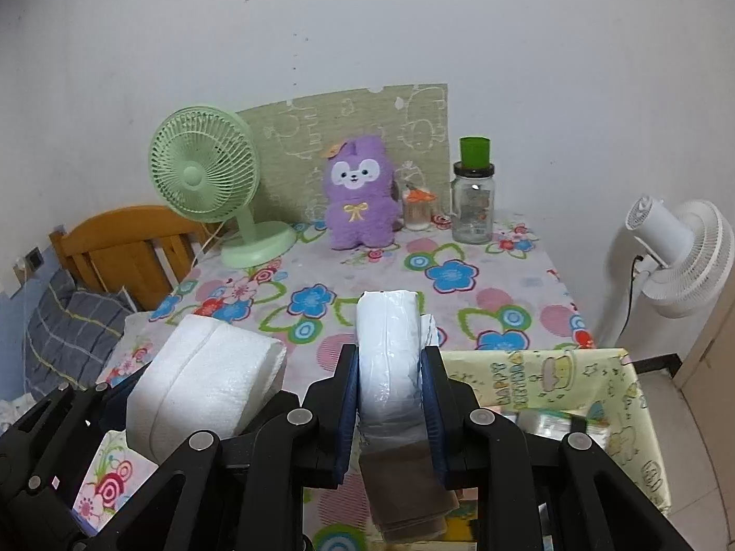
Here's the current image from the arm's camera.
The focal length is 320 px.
Someone ordered these by distance from the lens, farthest first: the purple plush toy, then the plastic-wrapped white pack. Is that correct or wrong?
1: wrong
2: correct
-> 2
Trimming the image upward from its lower edge, which of the plastic-wrapped white pack or the purple plush toy is the last to be trimmed off?
1: the plastic-wrapped white pack
2: the purple plush toy
-> 2
If the arm drove the camera straight at either of the purple plush toy or the plastic-wrapped white pack at the same speed, which would leave more time to stop before impact?
1: the plastic-wrapped white pack
2: the purple plush toy
-> 2
